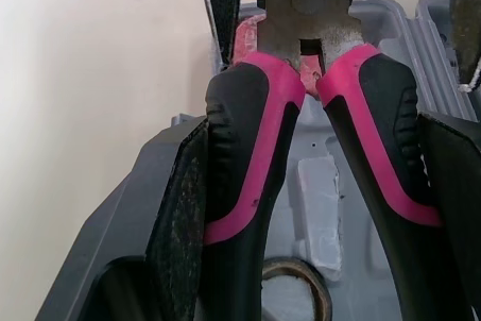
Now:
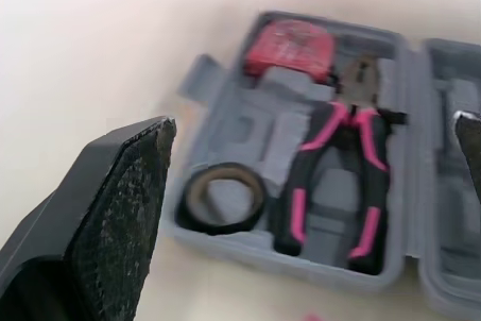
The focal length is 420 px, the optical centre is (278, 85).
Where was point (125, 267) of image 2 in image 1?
on the gripper
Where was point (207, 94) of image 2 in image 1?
hidden
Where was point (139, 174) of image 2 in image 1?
on the gripper
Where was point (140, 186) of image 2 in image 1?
on the gripper
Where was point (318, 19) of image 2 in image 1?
hidden
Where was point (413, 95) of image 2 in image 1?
[437, 86]
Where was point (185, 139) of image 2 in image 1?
hidden
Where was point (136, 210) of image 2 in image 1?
on the gripper
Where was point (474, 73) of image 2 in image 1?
hidden
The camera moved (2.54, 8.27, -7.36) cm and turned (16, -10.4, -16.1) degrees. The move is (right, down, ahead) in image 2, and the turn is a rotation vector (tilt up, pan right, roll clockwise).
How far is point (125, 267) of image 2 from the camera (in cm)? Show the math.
In image 1: it moves with the camera, so can't triangulate
Estimated depth ~ 7.0 cm
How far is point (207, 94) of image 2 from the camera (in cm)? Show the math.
In image 1: hidden, so can't triangulate
Estimated depth ~ 26.5 cm
